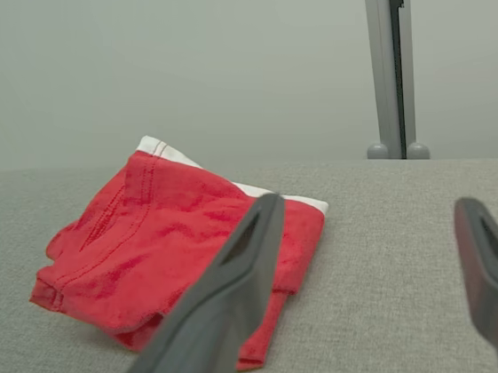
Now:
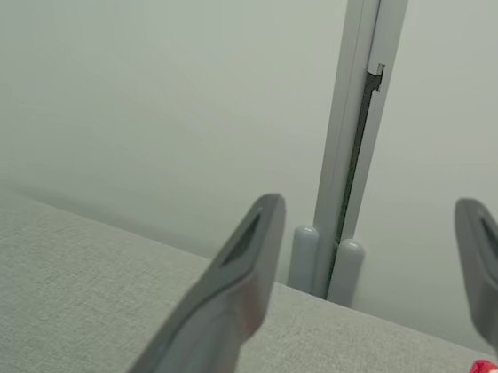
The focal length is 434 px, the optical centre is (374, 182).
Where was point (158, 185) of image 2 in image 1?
[245, 152]
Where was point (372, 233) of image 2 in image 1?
[430, 130]
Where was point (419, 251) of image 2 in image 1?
[473, 132]
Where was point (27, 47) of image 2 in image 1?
[110, 73]
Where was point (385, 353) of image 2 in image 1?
[475, 161]
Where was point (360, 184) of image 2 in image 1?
[409, 90]
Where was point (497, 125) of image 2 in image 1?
out of view
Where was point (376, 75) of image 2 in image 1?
out of view
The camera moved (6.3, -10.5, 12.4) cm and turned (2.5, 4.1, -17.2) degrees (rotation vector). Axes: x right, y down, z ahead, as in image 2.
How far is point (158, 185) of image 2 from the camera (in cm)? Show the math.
Match in image 1: (245, 152)
Lens distortion: small
Without the rotation = (245, 152) rotated by (-2.5, -4.1, 17.2) degrees = (224, 128)
Shift in x = 224 - 158 = 66 px
Pixels from centre = 224 - 374 = -150 px
Depth = (focal length · move right - pixels from centre · move ahead) / shift = (434 · 6.3 - (-150) · 12.4) / 66 = (2734.2 - (-1860)) / 66 = 4594.2 / 66 = 69.6 cm
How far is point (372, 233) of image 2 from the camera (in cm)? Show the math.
Match in image 1: (430, 130)
Lens distortion: small
Without the rotation = (430, 130) rotated by (-2.5, -4.1, 17.2) degrees = (409, 163)
Shift in y = 163 - 233 = -70 px
Pixels from centre = 163 - 182 = -19 px
Depth = (focal length · move down - pixels from centre · move ahead) / shift = (434 · (-10.5) - (-19) · 12.4) / (-70) = (-4557 - (-235.6)) / (-70) = -4321.4 / (-70) = 61.7 cm
